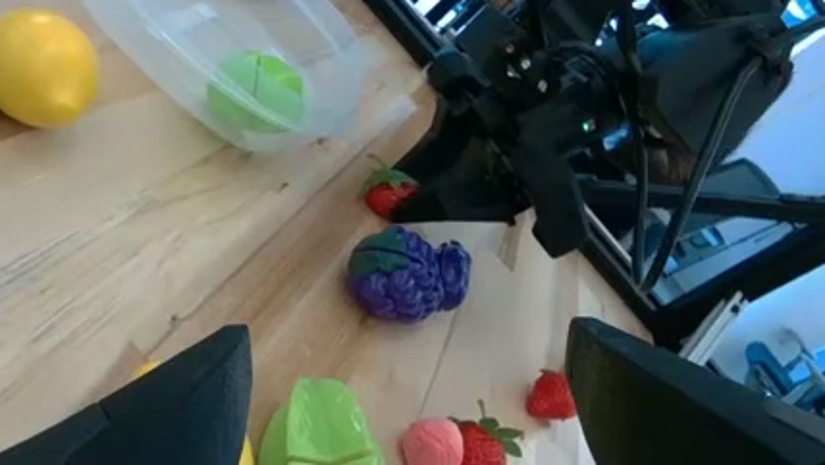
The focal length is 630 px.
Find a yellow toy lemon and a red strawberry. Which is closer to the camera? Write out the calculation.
Yellow toy lemon: at (37, 58), depth ~ 23.0 cm
Red strawberry: at (490, 438), depth ~ 31.2 cm
Comparison: 23.0 < 31.2
Closer to the camera: yellow toy lemon
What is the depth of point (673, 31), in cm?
34.2
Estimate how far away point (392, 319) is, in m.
0.347
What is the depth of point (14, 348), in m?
0.199
